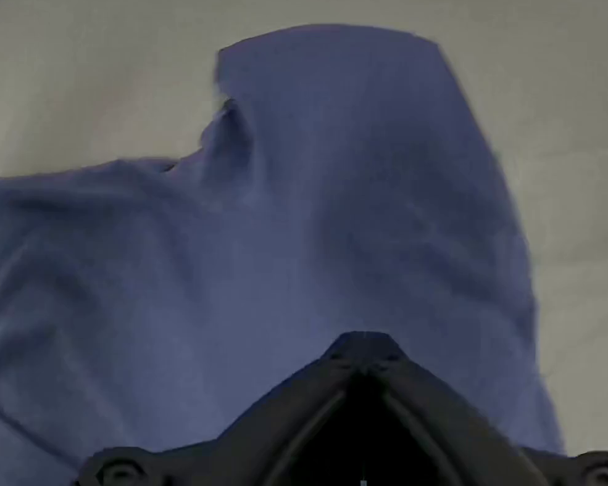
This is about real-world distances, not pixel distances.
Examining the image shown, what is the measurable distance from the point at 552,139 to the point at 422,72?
106 millimetres

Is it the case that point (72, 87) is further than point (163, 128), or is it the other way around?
point (72, 87)

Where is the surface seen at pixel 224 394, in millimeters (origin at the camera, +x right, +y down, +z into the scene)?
(-49, 90, 197)

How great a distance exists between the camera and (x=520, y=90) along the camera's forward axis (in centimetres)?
20.3

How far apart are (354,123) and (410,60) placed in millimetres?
72

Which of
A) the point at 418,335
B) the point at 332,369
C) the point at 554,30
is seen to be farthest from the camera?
the point at 554,30

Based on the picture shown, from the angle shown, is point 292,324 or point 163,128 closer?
point 292,324

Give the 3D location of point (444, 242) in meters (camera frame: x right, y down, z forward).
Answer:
(0.080, 0.001, 0.191)

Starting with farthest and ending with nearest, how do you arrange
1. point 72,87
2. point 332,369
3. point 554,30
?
1. point 72,87
2. point 554,30
3. point 332,369

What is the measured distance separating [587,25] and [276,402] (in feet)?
1.24

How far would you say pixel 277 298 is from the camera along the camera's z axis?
207mm

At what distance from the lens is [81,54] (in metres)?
0.32

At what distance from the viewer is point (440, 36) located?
23.0cm

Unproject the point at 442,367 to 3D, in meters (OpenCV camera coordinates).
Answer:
(0.072, 0.070, 0.175)

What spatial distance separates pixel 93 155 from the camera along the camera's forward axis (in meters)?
0.27

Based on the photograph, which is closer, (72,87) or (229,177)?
(229,177)

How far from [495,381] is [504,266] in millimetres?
67

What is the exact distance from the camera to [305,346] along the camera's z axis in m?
0.20

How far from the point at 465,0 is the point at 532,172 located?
0.595 ft

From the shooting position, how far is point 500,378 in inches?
6.59

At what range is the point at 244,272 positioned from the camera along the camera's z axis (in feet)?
0.70

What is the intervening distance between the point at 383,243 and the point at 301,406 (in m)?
0.14

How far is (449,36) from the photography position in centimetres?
22.9
